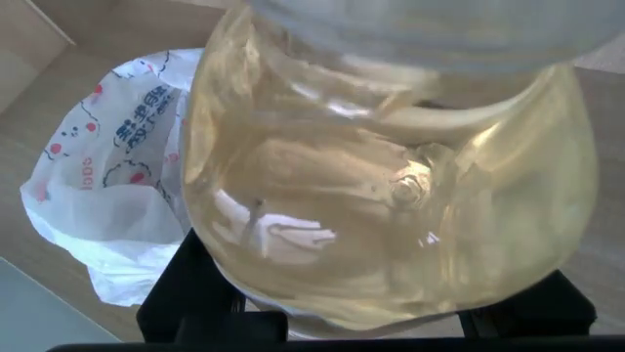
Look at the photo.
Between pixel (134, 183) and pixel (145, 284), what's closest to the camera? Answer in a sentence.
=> Out of pixel (134, 183) and pixel (145, 284), closest to the camera is pixel (145, 284).
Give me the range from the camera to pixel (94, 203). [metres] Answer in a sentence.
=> The distance between the camera and pixel (94, 203) comes out to 0.356 m.
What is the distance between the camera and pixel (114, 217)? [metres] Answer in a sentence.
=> From the lens, pixel (114, 217) is about 0.354 m away.
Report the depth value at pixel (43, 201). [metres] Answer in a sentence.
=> The distance from the camera to pixel (43, 201) is 0.310 m.
